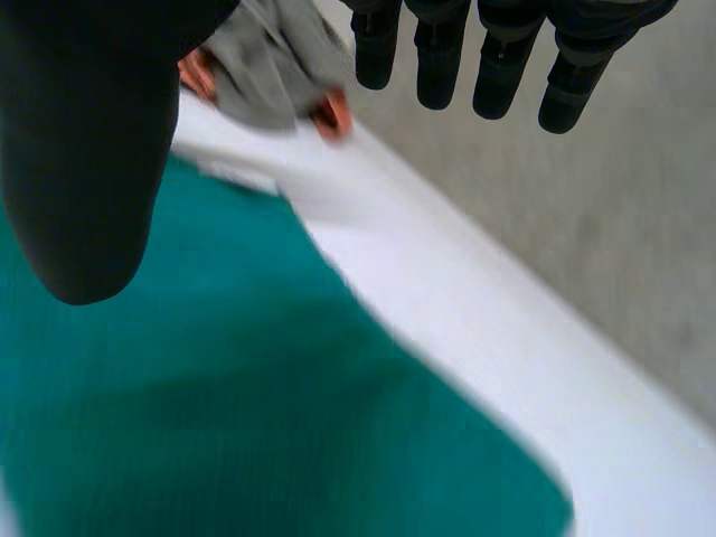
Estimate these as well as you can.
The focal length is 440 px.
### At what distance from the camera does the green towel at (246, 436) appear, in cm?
19.7 centimeters

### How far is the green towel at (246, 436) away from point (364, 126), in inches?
31.3 inches

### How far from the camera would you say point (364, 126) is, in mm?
903 millimeters

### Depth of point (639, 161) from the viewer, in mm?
599 millimeters

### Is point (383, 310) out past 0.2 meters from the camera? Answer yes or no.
Yes

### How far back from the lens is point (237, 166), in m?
0.403 meters

